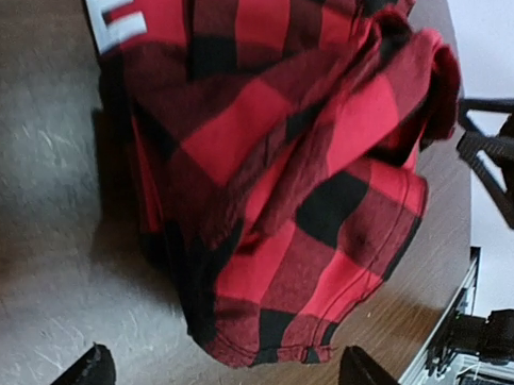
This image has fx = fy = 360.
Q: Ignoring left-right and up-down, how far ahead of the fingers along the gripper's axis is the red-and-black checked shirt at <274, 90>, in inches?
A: 2.4
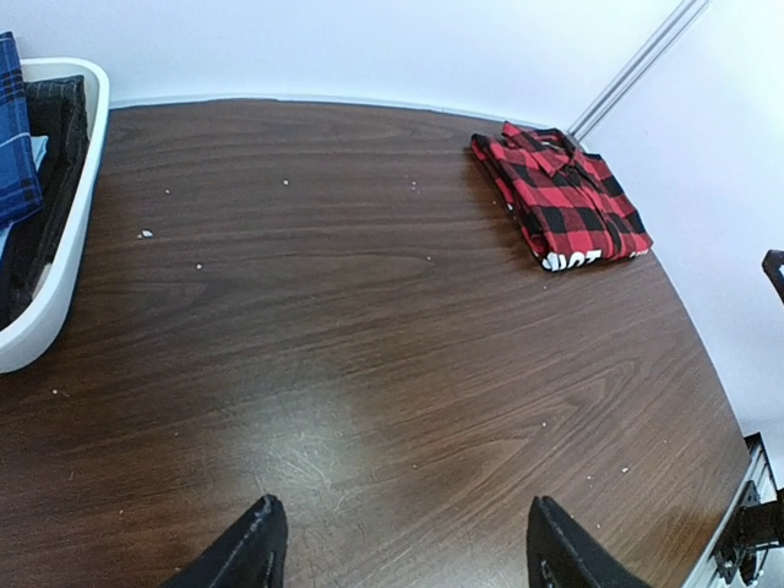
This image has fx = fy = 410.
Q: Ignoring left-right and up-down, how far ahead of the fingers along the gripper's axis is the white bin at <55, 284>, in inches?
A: 3.6
